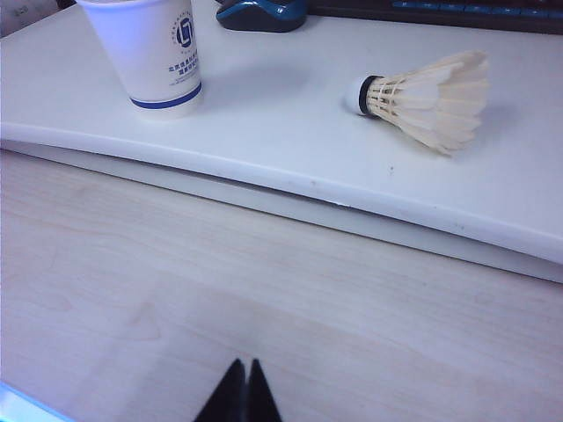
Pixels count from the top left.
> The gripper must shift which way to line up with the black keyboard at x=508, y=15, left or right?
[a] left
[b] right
b
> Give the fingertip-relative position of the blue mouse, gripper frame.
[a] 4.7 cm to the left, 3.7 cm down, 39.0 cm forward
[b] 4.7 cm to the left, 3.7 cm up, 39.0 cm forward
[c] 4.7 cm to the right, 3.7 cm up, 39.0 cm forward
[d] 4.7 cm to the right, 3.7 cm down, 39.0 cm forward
b
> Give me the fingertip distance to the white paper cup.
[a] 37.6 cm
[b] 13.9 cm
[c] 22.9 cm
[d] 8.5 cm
c
